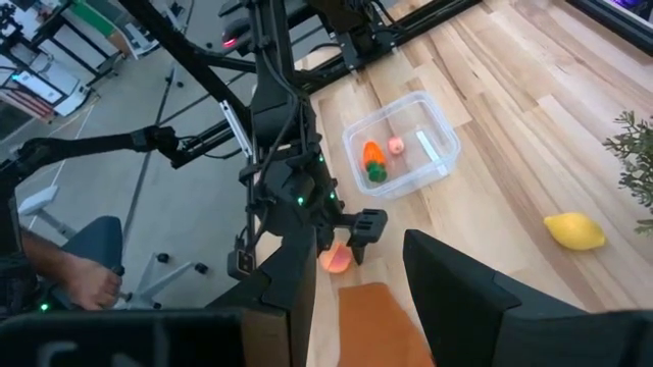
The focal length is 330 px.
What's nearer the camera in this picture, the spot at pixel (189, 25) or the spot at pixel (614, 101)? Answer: The spot at pixel (614, 101).
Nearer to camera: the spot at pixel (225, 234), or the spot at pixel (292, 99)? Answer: The spot at pixel (292, 99).
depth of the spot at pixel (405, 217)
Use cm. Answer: Roughly 54.2cm.
